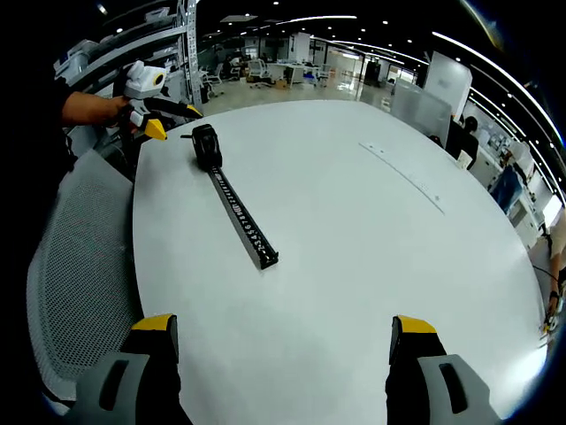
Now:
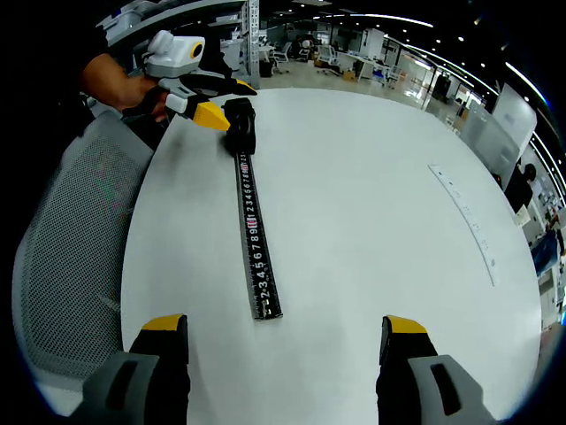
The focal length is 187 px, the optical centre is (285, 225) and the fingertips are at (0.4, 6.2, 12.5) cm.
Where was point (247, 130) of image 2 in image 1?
[214, 149]
